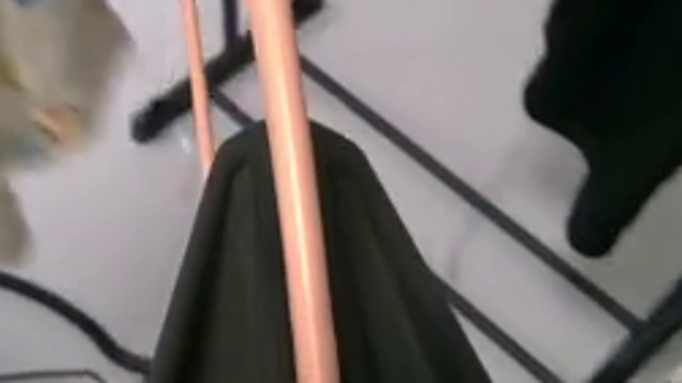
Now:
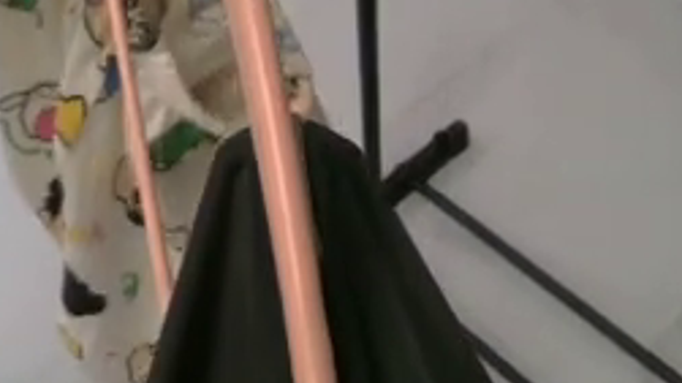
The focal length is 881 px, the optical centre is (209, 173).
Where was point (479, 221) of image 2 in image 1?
[334, 79]
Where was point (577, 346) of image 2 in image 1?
[413, 188]
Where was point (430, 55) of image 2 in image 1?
out of view
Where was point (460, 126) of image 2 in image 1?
out of view
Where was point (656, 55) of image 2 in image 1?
out of view
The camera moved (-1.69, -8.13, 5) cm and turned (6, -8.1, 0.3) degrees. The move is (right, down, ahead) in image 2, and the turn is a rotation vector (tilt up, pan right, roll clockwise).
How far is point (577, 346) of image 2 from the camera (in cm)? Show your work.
Same point in image 1: (413, 188)
Lens distortion: small
With the camera's turn undone = (413, 188) rotated by (-6, 8.1, -0.3) degrees = (552, 282)
Shift in y = 282 - 346 = -64 px
Pixels from centre = 282 - 173 = 109 px
Depth = (focal length · move down - pixels from centre · move ahead) / shift = (881 · (-8.13) - 109 · 5) / (-64) = (-7162.53 - 545) / (-64) = -7707.53 / (-64) = 120.4 cm
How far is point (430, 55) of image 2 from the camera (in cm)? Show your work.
Same point in image 1: out of view, so can't triangulate
Estimated depth ≈ 153.1 cm
